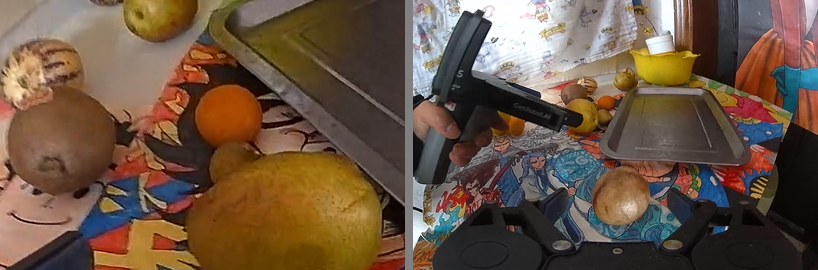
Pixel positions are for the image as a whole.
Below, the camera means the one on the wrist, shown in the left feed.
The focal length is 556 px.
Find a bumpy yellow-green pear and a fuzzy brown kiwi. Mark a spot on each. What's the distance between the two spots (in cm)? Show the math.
Bumpy yellow-green pear: at (282, 227), depth ≈ 17.8 cm
Fuzzy brown kiwi: at (62, 138), depth ≈ 24.7 cm
Gap in the image plane ≈ 10.3 cm
Depth gap = 24.7 - 17.8 = 6.9 cm
Straight-line distance = sqrt(gap in the image plane^2 + depth gap^2) = sqrt(10.3^2 + 6.9^2) = 12.4 cm
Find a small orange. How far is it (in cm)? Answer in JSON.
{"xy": [228, 112], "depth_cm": 27.3}
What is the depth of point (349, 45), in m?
0.347
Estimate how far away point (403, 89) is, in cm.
30.0
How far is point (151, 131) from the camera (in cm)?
30.5
